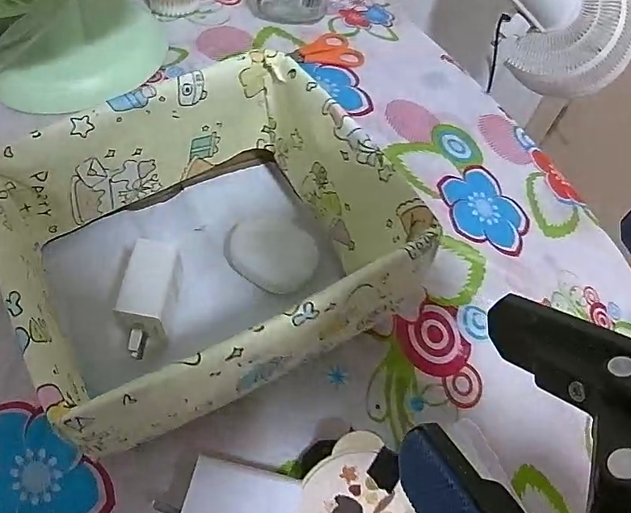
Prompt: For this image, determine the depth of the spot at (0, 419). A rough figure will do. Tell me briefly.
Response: Looks like 23 centimeters.

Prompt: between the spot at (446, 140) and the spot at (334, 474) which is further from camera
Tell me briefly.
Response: Farther: the spot at (446, 140)

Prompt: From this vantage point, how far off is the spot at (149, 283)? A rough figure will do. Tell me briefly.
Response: The spot at (149, 283) sits about 25 centimeters away.

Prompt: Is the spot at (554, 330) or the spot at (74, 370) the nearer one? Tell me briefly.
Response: It looks like the spot at (554, 330) is nearer.

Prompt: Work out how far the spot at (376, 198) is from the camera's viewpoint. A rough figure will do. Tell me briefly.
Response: It's roughly 27 centimeters from the lens.

